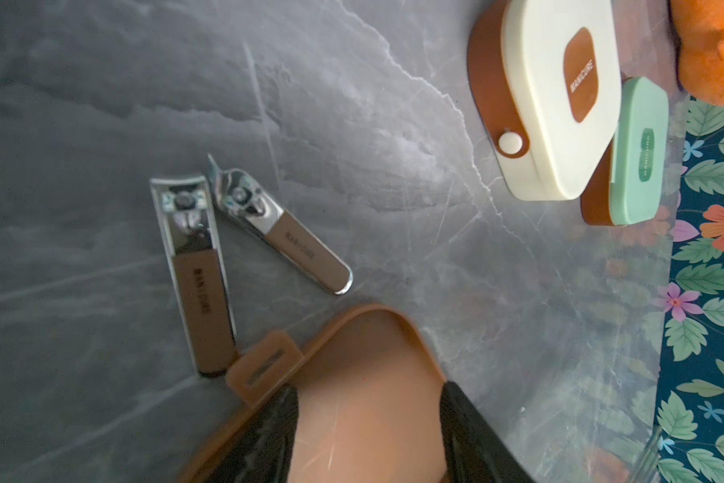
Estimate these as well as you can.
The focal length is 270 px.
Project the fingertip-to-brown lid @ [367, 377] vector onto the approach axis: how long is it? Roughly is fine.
13mm.
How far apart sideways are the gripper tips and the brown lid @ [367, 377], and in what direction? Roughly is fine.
3mm left.
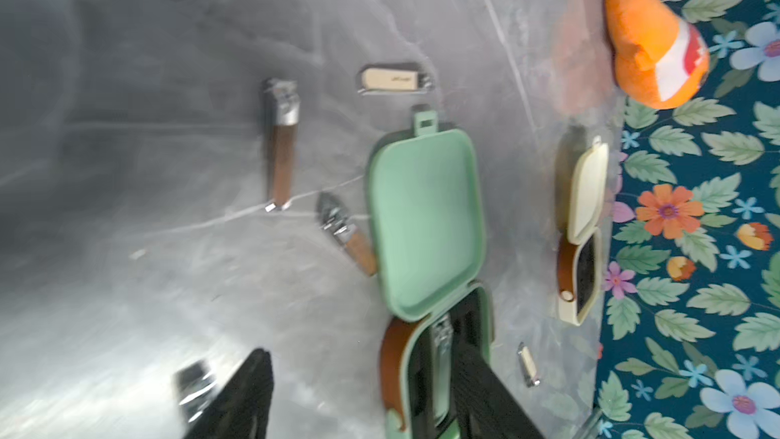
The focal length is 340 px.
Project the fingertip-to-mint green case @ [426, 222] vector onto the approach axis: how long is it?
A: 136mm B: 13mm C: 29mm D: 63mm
A
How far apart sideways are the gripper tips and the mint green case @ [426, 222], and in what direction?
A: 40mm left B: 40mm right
B
